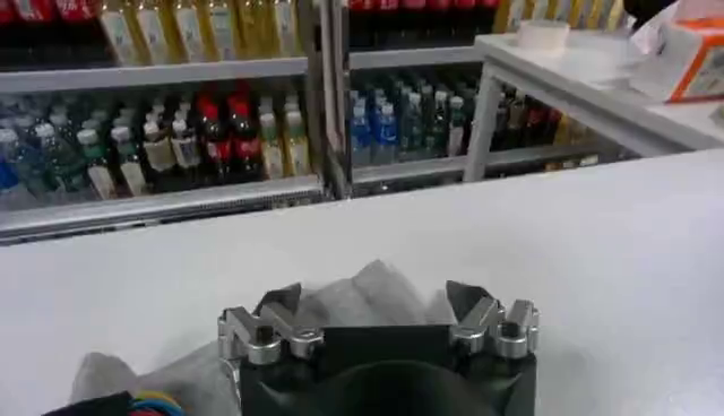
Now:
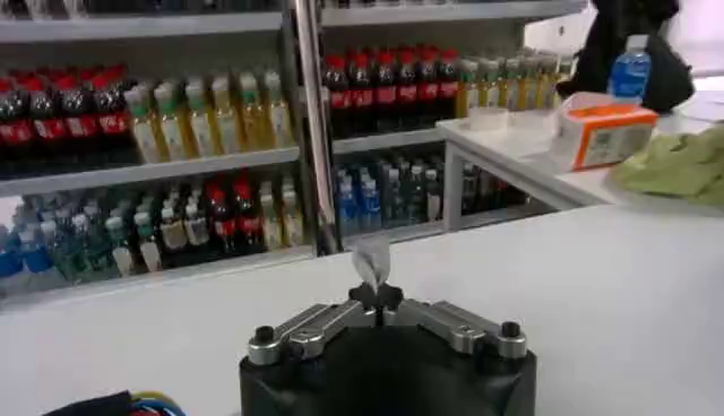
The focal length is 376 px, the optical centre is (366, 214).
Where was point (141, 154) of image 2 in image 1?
[114, 52]
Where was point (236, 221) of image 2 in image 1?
[232, 142]
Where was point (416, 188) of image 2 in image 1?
[438, 117]
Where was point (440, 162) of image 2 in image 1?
[467, 88]
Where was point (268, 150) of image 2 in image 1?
[271, 59]
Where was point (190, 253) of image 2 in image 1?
[179, 177]
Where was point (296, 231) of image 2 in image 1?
[301, 158]
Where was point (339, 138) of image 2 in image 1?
[356, 50]
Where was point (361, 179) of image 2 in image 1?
[376, 102]
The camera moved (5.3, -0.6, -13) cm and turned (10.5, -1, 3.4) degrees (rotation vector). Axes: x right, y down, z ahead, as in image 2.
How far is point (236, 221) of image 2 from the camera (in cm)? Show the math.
Same point in image 1: (232, 142)
Lens distortion: small
Corrected for the turn = (232, 142) rotated by (-10.5, 1, -3.4) degrees = (240, 220)
Disparity in x = 240 - 236 = 4 px, too small to triangulate
Depth by eye ≈ 115.3 cm
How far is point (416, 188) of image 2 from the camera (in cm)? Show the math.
Same point in image 1: (438, 117)
Lens distortion: small
Corrected for the turn = (438, 117) rotated by (-10.5, 1, -3.4) degrees = (439, 184)
Disparity in x = 439 - 416 = 23 px
Pixels from centre = 439 - 366 = 73 px
Depth = (focal length * move right - pixels from centre * move ahead) / disparity = (376 * 5.3 - 73 * (-13)) / 23 = (1992.8 - (-949)) / 23 = 2941.8 / 23 = 127.9 cm
